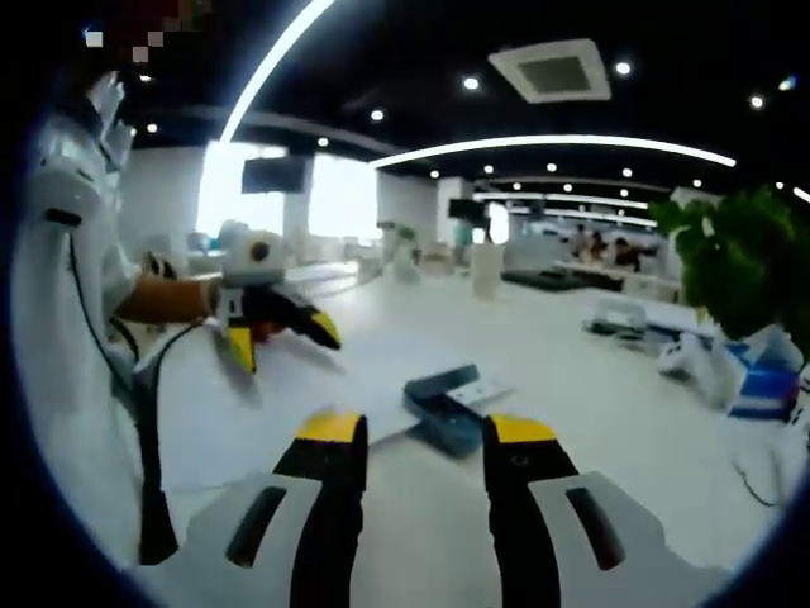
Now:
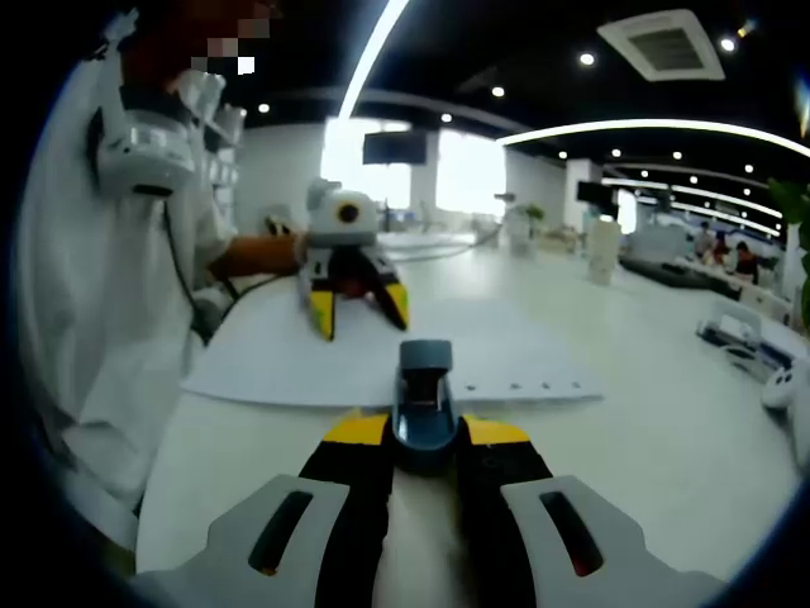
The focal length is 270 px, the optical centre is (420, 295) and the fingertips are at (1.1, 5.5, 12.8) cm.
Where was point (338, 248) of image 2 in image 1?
[248, 288]
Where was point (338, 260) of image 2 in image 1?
[249, 299]
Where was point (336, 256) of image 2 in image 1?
[246, 295]
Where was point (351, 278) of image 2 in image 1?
[265, 315]
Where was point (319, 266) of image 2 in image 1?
[233, 305]
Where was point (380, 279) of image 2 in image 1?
[300, 312]
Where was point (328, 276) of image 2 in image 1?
[243, 315]
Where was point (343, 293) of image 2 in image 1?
[258, 331]
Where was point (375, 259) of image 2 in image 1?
[289, 294]
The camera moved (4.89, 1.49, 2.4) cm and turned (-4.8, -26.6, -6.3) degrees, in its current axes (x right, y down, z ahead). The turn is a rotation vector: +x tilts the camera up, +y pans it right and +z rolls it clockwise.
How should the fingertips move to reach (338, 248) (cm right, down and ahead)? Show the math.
In image 1: (248, 288)
Lens distortion: too large to triangulate
Estimated depth ≈ 28.9 cm
Right of the camera ≈ -9.1 cm
Down from the camera ≈ -5.2 cm
Offset = (right, down, depth) - fingertips = (-9.1, -5.2, 28.9) - (1.1, 5.5, 12.8) = (-10.2, -10.7, 16.1) cm
Between the fingers? no
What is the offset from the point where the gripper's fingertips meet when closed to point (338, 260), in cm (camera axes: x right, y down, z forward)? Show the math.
In image 1: (249, 299)
Lens distortion: too large to triangulate
Estimated depth ≈ 29.6 cm
Right of the camera ≈ -9.3 cm
Down from the camera ≈ -4.0 cm
Offset = (right, down, depth) - fingertips = (-9.3, -4.0, 29.6) - (1.1, 5.5, 12.8) = (-10.4, -9.5, 16.8) cm
Between the fingers? no
